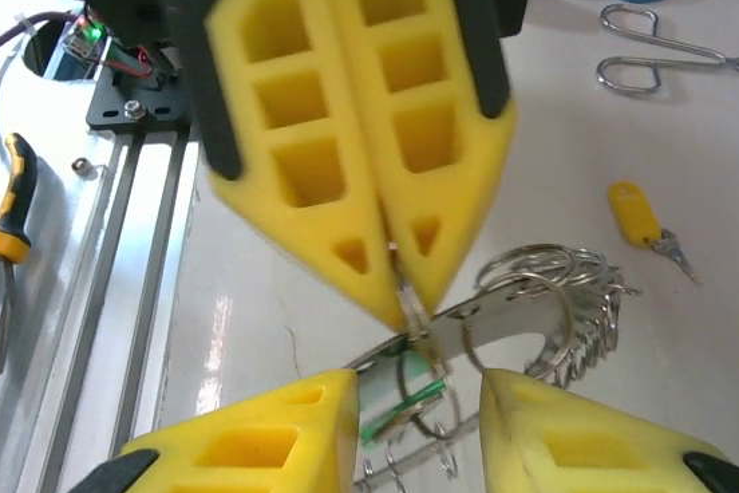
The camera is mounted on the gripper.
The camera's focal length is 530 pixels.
To bring the silver key @ (666, 247) to the middle of the view, should the image content be dragged right or left?
left
To tow the silver key @ (666, 247) further from the centre of the photo, which side of it should the rope be tied to, left or right?
right
